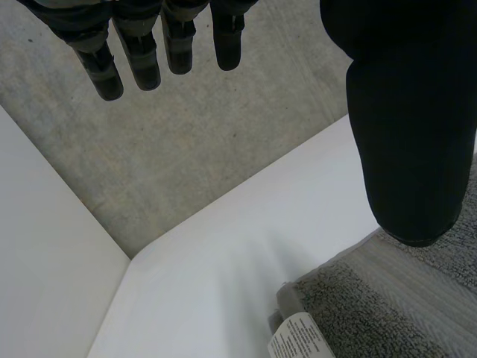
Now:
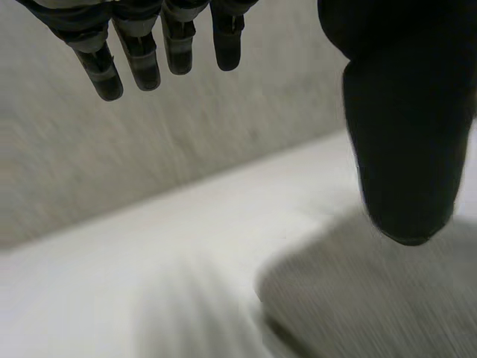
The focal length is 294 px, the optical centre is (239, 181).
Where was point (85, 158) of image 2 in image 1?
[237, 113]
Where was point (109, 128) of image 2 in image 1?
[251, 78]
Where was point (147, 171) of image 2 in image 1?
[295, 113]
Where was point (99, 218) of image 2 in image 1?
[260, 168]
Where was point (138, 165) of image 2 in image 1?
[284, 109]
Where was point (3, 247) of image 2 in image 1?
[191, 209]
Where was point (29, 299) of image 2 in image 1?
[244, 232]
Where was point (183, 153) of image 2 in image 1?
[325, 85]
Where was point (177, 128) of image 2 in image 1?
[314, 60]
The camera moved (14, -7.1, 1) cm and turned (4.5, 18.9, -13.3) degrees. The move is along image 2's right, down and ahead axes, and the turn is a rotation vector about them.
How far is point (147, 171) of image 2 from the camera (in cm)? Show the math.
Match in image 1: (295, 113)
Lens distortion: small
Without the rotation = (295, 113) rotated by (-4.5, -18.9, 13.3) degrees = (209, 141)
Disparity in x = 209 − 147 = 62 px
Pixels from centre = 209 − 239 = -30 px
Depth = (focal length × move right − pixels from centre × move ahead) / disparity = (294 × 14 − (-30) × 1) / 62 = (4116 − (-30)) / 62 = 4146 / 62 = 66.9 cm
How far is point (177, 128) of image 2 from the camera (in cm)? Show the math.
Match in image 1: (314, 60)
Lens distortion: small
Without the rotation = (314, 60) rotated by (-4.5, -18.9, 13.3) degrees = (237, 99)
Disparity in x = 237 − 177 = 60 px
Pixels from centre = 237 − 239 = -2 px
Depth = (focal length × move right − pixels from centre × move ahead) / disparity = (294 × 14 − (-2) × 1) / 60 = (4116 − (-2)) / 60 = 4118 / 60 = 68.6 cm
